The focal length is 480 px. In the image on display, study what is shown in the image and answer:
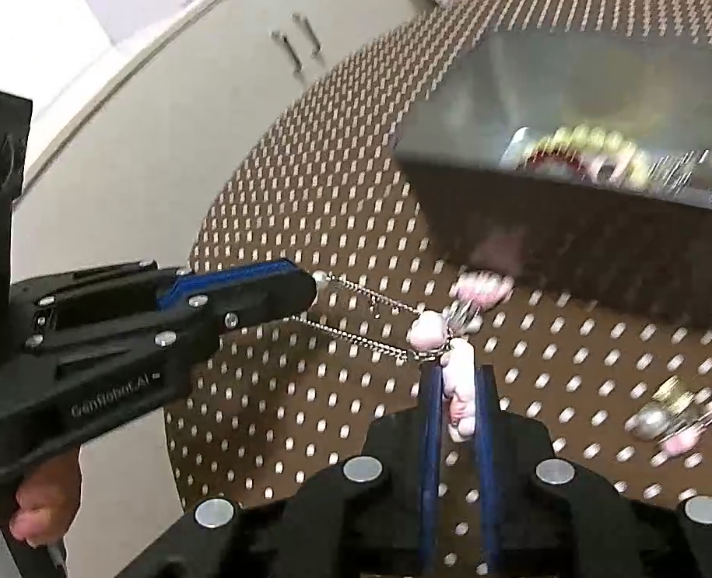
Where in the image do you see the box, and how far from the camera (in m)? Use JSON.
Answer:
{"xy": [612, 188], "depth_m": 0.117}

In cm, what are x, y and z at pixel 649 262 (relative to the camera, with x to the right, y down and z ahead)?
(9.2, -0.8, 13.1)

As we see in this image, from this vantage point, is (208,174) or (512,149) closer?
(512,149)

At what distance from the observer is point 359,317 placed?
0.221 m

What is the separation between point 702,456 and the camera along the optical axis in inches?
4.71

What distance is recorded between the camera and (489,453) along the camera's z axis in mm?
83

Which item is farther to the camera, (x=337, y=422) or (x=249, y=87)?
(x=249, y=87)

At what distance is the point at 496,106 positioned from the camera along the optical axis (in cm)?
21.0

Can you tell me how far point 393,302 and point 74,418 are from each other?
142 mm

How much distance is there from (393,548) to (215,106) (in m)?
0.823

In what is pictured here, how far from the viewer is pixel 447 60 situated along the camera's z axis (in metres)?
0.323

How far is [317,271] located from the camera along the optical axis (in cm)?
24.9

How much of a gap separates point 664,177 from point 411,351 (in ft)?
0.444

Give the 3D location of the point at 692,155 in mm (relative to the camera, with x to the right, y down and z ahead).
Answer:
(154, -61, 176)

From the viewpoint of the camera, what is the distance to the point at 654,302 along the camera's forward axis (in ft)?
0.476

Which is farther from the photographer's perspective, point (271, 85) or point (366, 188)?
point (271, 85)

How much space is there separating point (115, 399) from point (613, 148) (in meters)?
0.228

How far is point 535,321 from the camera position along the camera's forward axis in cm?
17.8
